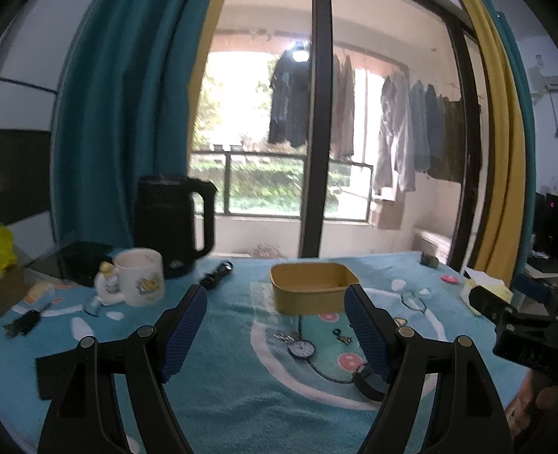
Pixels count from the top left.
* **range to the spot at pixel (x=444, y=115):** 3.5 feet
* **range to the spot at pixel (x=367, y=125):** 5.0 feet
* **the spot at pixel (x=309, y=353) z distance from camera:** 0.9 feet
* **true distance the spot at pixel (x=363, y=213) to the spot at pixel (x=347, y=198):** 0.8 feet
